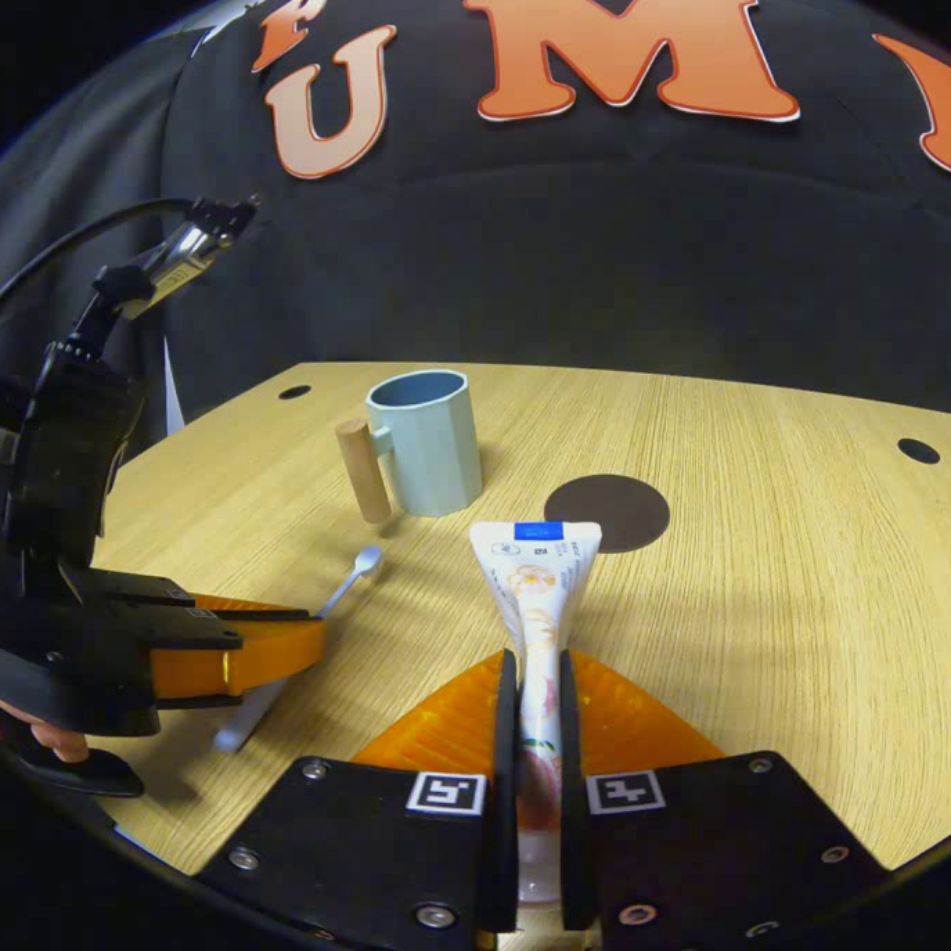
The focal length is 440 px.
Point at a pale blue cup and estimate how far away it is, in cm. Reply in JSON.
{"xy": [418, 406], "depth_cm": 28.4}
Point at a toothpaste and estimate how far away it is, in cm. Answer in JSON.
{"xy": [535, 554], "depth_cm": 15.9}
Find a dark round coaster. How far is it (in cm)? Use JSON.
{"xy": [609, 499], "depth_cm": 33.0}
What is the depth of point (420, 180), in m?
0.448
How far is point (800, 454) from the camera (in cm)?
35.6
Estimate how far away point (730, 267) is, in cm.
40.4
